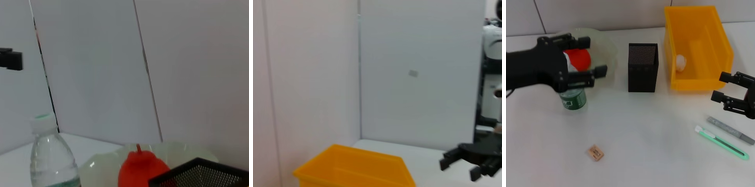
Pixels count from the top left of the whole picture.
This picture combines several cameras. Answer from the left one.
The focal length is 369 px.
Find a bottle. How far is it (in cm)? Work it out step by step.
Position in the image: (53, 164)
Edge pixels: (30, 165), (73, 156)
Span in the image = √((73 - 30)² + (165 - 156)²) = 44 px
Actual span ≈ 5.4 cm
Depth = focal length · actual span / span in the image = 369 · 5.4 / 44 = 45.3 cm
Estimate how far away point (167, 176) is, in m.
0.386
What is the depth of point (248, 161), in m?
0.574
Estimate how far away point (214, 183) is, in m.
0.387
